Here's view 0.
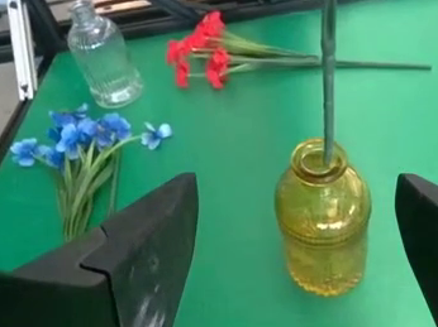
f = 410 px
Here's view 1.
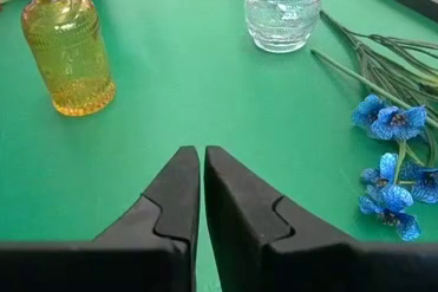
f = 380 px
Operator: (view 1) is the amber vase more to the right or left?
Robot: left
